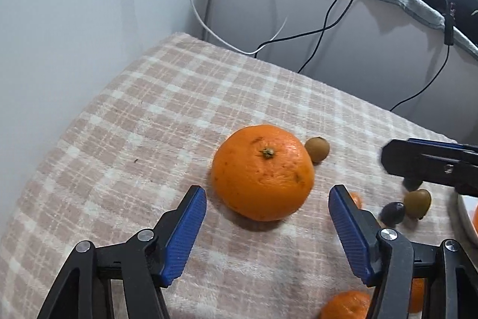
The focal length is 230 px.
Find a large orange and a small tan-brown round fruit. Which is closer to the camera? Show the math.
Large orange: at (261, 173), depth ≈ 13.3 cm
Small tan-brown round fruit: at (318, 148), depth ≈ 20.9 cm
Depths: 13.3 < 20.9
Answer: large orange
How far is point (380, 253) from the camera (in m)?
0.067
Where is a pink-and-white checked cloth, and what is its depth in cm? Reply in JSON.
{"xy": [249, 296], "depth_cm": 11.7}
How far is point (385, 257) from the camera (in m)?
0.063
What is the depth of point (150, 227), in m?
0.129
